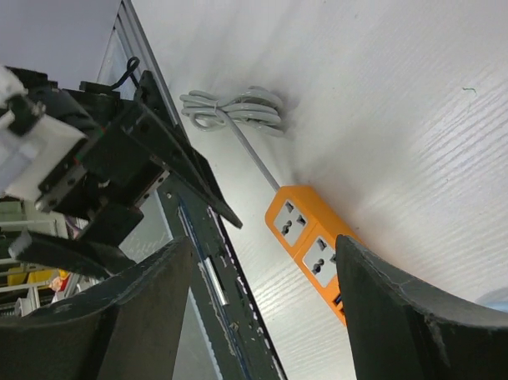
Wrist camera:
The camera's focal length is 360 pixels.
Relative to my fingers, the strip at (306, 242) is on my right.
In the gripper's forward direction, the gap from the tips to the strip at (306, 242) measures 9.4 centimetres.
